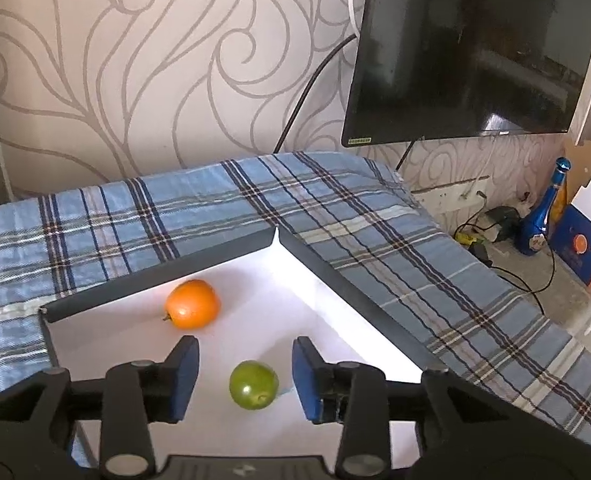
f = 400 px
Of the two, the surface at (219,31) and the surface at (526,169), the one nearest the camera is the surface at (219,31).
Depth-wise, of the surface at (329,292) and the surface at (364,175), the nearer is the surface at (329,292).
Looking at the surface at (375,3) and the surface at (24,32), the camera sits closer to the surface at (24,32).
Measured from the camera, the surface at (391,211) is 39 cm away.
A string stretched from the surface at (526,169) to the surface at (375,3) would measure 99 cm.
